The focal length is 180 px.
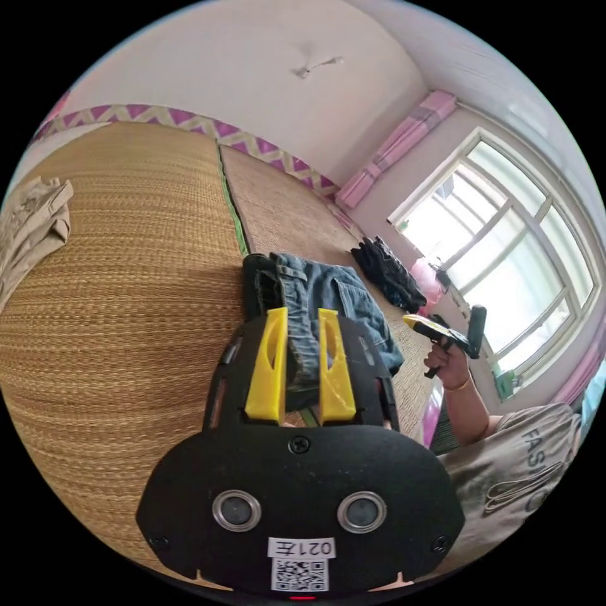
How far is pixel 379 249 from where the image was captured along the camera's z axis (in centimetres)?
84.1

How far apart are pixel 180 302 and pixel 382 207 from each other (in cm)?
236.6

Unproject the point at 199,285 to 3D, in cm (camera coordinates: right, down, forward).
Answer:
(-17.0, -3.8, 25.6)

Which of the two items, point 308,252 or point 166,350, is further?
point 308,252

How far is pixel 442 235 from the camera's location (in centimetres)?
157.1

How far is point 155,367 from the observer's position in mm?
154

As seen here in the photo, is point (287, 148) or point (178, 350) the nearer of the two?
point (178, 350)

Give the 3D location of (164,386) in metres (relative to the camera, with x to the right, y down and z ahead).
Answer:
(-0.156, 0.086, 0.150)

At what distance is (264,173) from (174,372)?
140.6 centimetres

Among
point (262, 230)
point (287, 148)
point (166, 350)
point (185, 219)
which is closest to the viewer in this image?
point (166, 350)

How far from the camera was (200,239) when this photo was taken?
0.315m

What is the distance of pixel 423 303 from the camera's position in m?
0.950

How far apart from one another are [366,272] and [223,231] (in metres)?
0.709

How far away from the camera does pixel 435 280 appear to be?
49.97 inches

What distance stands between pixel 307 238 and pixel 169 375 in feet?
2.156

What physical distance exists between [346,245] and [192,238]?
0.910m

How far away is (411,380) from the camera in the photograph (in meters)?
0.540

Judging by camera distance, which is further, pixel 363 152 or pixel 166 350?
pixel 363 152

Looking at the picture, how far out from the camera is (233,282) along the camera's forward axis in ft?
1.012

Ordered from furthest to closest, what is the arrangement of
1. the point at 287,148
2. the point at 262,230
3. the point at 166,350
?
the point at 287,148
the point at 262,230
the point at 166,350

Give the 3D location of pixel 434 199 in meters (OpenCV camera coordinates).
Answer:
(1.585, -1.323, 1.579)

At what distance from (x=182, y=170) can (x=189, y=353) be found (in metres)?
0.688

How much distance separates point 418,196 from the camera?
1.622 meters
